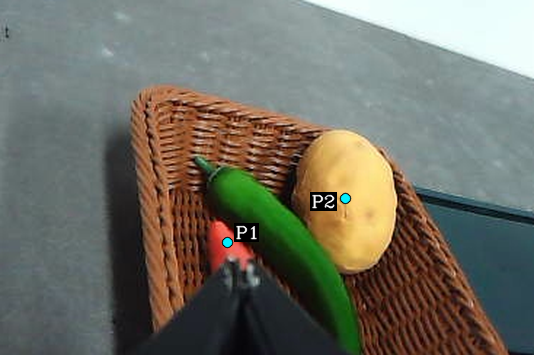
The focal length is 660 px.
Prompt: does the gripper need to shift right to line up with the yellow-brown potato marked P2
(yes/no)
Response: Yes.

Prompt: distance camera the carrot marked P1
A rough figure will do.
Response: It's 14 inches away.

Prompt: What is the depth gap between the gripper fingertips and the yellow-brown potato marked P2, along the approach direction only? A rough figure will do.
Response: That'd be 9 inches.

